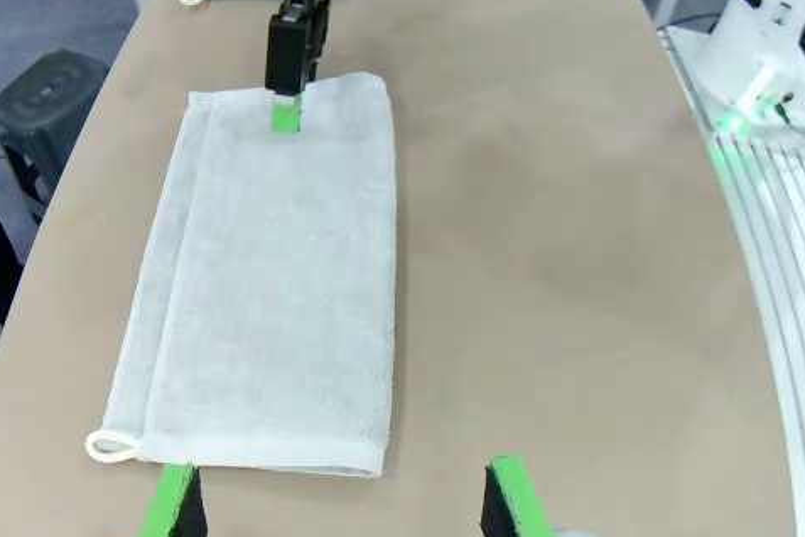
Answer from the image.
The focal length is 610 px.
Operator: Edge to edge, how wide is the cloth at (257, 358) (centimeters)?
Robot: Approximately 18.6 cm.
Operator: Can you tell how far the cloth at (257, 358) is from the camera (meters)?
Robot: Approximately 0.406 m.
